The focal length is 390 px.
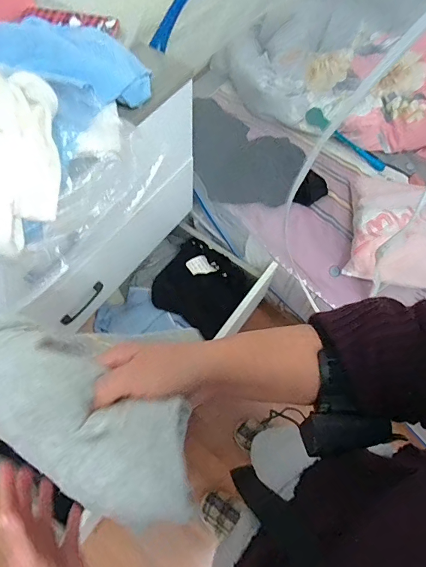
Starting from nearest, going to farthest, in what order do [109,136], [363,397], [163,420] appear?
[163,420] < [363,397] < [109,136]

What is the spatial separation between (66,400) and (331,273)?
858 mm

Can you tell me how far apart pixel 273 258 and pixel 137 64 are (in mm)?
592

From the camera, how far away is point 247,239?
1.05m

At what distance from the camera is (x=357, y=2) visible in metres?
1.32

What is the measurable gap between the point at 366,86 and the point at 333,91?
0.15m

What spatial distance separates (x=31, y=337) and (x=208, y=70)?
1249 millimetres

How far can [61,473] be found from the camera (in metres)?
0.30

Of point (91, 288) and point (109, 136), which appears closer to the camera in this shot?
point (109, 136)

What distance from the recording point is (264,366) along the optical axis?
326mm

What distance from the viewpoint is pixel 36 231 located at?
518 mm

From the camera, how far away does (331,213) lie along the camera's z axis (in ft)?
3.60

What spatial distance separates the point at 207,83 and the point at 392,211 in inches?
29.97

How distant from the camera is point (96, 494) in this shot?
0.30 metres

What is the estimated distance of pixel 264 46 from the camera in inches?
47.62

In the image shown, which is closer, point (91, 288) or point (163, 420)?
point (163, 420)

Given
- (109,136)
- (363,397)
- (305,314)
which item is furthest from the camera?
(305,314)

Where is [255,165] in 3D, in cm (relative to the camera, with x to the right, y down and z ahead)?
(11.5, -32.2, 104.9)

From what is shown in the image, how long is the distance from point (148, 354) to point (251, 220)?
794mm

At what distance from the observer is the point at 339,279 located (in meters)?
1.02

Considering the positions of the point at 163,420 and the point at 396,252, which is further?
the point at 396,252

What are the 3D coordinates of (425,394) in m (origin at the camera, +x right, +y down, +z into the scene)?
(0.175, 0.092, 0.330)

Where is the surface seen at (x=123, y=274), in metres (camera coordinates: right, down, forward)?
(-0.211, -0.022, 0.890)
